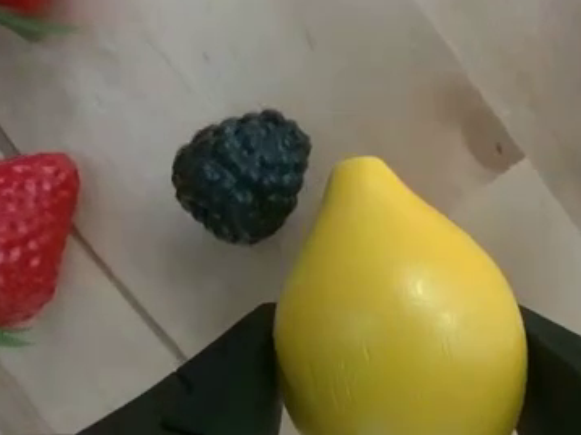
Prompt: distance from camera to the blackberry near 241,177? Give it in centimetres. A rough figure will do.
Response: 10cm.

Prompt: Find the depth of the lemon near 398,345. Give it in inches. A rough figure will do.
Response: 3in.

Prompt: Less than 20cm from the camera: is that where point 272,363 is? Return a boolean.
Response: True

